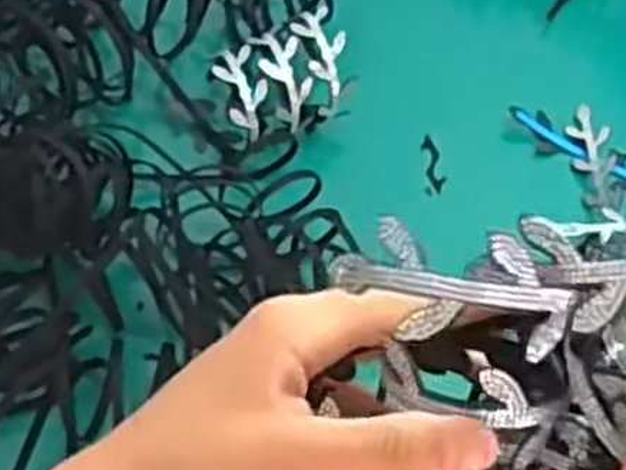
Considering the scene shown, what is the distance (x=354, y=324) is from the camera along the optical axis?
0.30 m

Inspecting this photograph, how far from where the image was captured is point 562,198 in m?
0.72

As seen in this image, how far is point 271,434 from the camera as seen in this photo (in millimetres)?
283

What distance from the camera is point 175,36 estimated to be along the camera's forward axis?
78.0 cm

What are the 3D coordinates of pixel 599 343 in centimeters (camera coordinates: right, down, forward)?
(7.9, 3.0, 28.3)

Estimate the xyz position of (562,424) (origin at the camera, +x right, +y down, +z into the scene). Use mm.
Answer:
(70, 54, 287)

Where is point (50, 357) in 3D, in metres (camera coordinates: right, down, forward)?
(-0.159, 0.075, 0.623)

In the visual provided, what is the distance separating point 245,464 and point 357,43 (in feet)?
2.17

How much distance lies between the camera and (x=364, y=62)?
90.4cm

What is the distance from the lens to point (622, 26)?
0.99 m

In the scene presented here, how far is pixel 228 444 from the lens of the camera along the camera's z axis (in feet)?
0.93

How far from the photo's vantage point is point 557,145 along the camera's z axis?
75.6 centimetres

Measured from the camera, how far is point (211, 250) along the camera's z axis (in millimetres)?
648
